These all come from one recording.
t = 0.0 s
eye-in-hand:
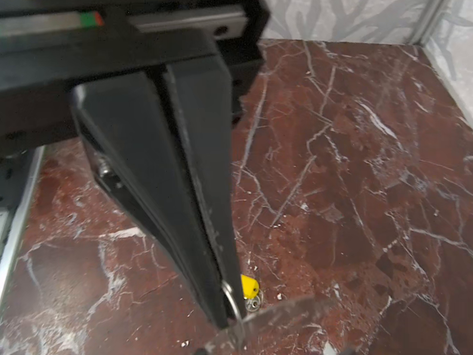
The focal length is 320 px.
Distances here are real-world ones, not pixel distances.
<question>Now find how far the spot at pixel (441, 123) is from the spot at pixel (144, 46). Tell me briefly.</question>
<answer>622 mm</answer>
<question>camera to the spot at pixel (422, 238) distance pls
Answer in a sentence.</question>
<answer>The camera is 432 mm from the spot at pixel (422, 238).</answer>
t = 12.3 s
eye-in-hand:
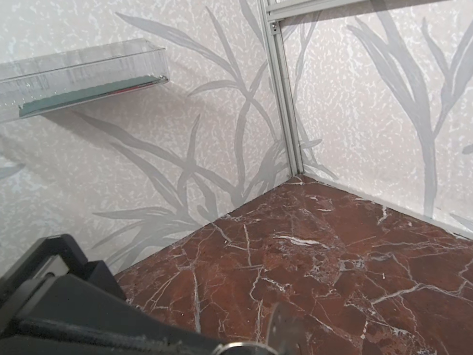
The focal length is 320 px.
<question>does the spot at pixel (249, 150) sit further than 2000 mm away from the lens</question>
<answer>no</answer>
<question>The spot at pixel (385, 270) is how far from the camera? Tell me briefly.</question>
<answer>Depth: 498 mm.</answer>
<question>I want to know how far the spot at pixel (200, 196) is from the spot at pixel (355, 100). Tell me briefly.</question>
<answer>Approximately 426 mm.</answer>
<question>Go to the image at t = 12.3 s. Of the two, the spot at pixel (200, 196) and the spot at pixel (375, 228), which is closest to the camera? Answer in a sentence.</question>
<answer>The spot at pixel (375, 228) is closer.</answer>
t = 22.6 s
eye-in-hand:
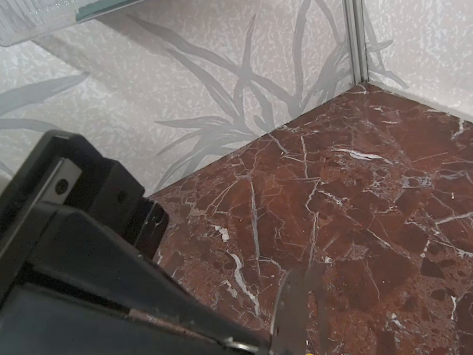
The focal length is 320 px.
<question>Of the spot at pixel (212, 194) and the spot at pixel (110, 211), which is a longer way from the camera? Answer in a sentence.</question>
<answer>The spot at pixel (212, 194) sits farther back.</answer>
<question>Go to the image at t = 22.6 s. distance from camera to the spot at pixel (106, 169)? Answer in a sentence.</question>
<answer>The depth is 148 mm.</answer>
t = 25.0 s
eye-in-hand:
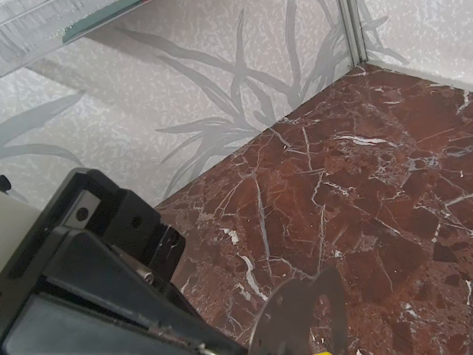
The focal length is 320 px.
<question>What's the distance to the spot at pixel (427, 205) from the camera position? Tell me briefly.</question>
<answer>415 mm.</answer>
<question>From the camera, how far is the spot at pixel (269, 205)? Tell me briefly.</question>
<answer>Depth: 561 mm.</answer>
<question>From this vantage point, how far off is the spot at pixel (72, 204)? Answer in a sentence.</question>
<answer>I'd estimate 158 mm.</answer>
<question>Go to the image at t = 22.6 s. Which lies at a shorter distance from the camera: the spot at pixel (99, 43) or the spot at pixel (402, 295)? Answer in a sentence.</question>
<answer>Pretty sure it's the spot at pixel (402, 295).</answer>
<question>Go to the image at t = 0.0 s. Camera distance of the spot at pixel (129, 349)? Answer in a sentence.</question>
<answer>The depth is 344 mm.</answer>
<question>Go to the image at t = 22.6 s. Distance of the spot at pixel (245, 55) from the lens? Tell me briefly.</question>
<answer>731 mm from the camera.</answer>
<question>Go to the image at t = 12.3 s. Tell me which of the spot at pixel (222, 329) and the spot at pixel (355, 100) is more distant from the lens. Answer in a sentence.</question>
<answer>The spot at pixel (355, 100), it's more distant.</answer>
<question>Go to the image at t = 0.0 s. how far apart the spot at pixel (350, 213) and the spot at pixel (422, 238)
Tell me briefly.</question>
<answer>Straight line: 105 mm.</answer>
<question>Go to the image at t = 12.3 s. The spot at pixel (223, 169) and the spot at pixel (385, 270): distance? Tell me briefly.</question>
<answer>Just about 466 mm.</answer>
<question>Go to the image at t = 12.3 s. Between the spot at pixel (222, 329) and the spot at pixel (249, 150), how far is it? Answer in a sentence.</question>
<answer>My estimate is 467 mm.</answer>
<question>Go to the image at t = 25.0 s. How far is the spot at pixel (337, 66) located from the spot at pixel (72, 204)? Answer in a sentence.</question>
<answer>It's about 789 mm.</answer>
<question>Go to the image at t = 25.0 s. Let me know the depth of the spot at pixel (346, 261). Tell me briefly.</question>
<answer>Approximately 417 mm.</answer>
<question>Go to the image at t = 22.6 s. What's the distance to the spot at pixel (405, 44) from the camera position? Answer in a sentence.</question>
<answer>It's roughly 659 mm from the lens.</answer>
